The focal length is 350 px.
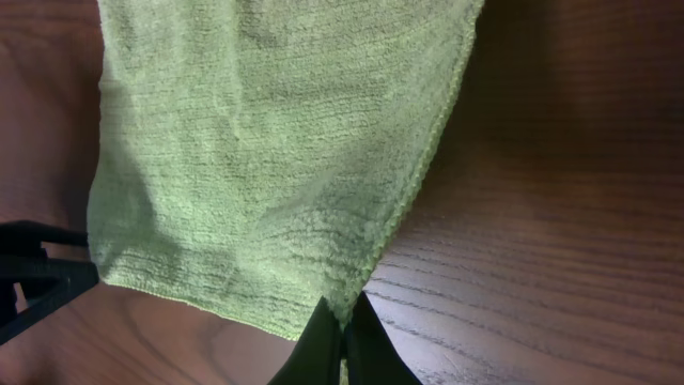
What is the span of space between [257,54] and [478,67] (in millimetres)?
117

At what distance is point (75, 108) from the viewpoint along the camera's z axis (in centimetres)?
29.2

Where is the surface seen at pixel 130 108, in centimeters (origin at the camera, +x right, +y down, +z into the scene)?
(-15.1, -6.0, 25.0)

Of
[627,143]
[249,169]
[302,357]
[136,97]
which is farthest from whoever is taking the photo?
[136,97]

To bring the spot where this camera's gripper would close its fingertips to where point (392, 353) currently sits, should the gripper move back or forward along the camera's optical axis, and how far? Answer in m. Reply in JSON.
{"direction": "back", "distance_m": 0.033}

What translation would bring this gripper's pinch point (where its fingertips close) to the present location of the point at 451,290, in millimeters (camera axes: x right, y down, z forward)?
(52, 11, 64)

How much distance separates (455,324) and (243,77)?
6.72 inches

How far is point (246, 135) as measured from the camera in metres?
0.20

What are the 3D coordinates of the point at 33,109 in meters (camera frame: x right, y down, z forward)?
(-0.288, -0.077, 0.324)

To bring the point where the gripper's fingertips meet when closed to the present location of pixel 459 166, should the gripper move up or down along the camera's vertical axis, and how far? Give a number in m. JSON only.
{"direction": "up", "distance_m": 0.046}

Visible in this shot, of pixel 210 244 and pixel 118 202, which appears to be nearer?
pixel 210 244

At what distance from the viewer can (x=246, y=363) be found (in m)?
0.22

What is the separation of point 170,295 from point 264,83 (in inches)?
5.99

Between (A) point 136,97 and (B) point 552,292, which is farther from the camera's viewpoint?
(A) point 136,97

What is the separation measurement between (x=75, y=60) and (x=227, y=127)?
18.8 cm

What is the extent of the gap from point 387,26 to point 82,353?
372 mm

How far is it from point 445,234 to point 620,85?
0.09 m

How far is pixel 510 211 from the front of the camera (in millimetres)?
146

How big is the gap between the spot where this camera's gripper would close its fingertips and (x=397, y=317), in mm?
87

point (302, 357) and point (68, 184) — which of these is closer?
point (302, 357)

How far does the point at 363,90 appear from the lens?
0.17m

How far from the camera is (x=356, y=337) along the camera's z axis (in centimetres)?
6.8

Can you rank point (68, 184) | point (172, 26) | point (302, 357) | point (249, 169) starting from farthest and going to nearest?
point (68, 184) > point (172, 26) > point (249, 169) > point (302, 357)

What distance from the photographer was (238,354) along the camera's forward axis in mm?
223

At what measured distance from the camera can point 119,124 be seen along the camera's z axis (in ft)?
0.85

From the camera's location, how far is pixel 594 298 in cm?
13.4

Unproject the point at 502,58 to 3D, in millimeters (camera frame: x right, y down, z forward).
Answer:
(69, -55, 144)
